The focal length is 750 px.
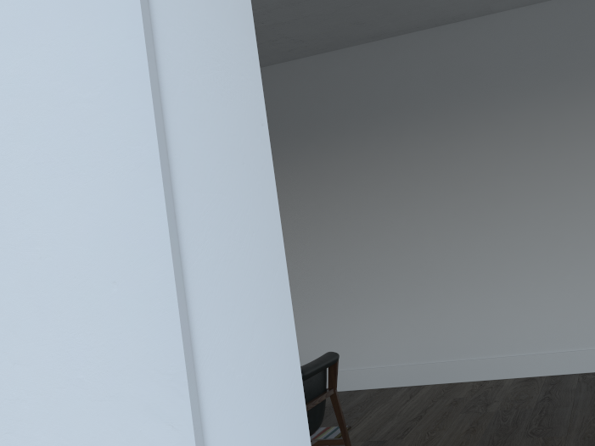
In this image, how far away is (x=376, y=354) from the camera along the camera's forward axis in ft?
23.1

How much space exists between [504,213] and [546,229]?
1.26 ft

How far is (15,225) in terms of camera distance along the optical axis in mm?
1605

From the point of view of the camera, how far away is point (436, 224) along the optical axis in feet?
22.3

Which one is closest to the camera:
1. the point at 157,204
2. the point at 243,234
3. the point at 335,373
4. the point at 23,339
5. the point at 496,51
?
the point at 243,234

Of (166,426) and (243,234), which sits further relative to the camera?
(166,426)

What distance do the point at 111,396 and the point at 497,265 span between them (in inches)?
217

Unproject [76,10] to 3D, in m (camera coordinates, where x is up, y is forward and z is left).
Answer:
(0.43, 1.54, 0.44)

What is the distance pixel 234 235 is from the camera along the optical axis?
1.20 metres

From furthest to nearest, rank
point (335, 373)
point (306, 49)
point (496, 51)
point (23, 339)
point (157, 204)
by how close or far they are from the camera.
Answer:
point (306, 49)
point (496, 51)
point (335, 373)
point (23, 339)
point (157, 204)

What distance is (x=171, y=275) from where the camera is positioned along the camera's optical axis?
57.4 inches

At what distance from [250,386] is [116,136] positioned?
60cm

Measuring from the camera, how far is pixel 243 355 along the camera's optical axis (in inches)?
46.1

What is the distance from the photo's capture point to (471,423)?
5282mm

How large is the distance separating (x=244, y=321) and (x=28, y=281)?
2.03ft

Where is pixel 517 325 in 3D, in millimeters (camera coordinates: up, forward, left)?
(-899, 6533, -1929)

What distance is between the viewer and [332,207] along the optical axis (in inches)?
283

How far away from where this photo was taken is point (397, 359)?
6.97 m

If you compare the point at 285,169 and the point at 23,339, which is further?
the point at 285,169

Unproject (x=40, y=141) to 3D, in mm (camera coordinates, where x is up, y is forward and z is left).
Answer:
(169, 1577, 525)

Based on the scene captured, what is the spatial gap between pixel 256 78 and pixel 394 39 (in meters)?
5.83

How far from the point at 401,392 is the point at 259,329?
573cm

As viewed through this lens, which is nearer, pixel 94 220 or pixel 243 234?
pixel 243 234
